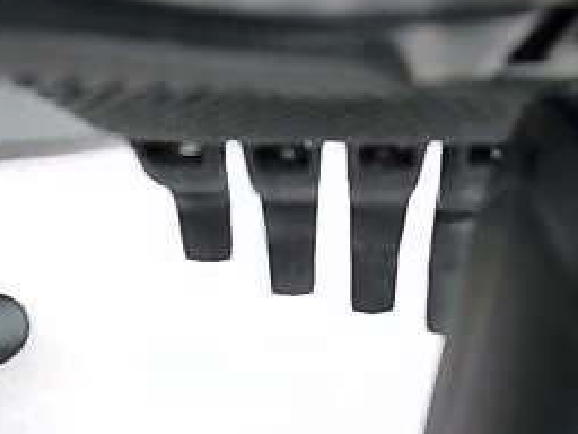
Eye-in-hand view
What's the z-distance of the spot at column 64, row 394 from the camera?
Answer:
Close to 0.567 m.
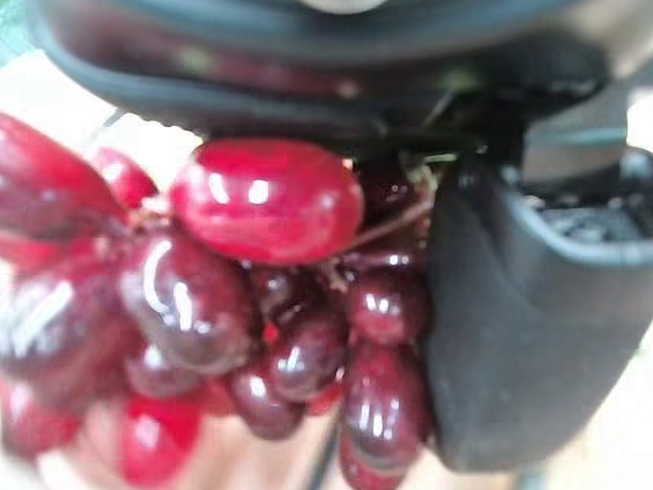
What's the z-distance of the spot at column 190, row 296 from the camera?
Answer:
Close to 0.063 m.
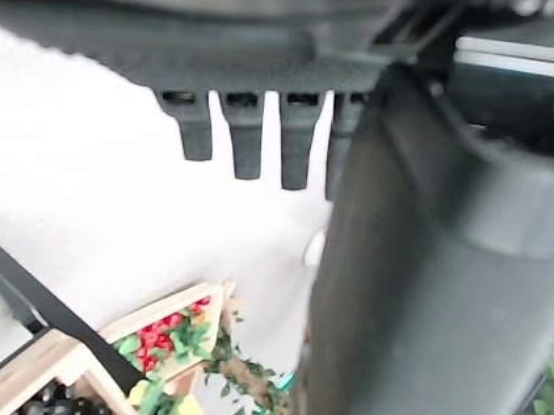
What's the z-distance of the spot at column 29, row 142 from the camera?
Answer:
Close to 0.696 m.
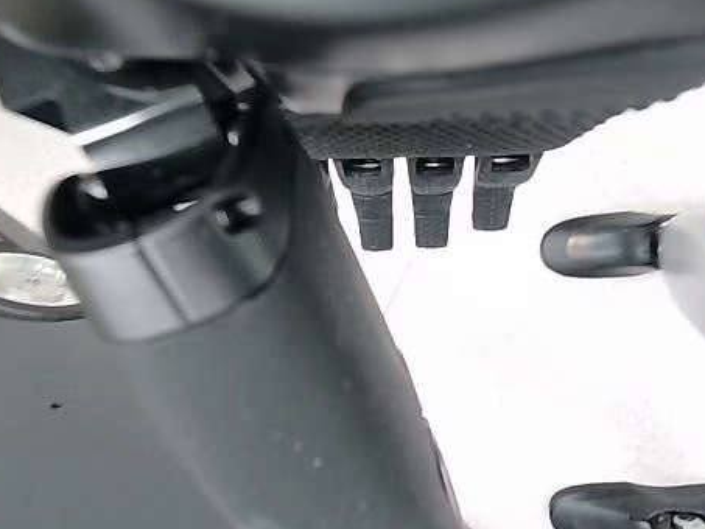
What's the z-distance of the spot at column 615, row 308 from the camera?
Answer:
Close to 0.473 m.
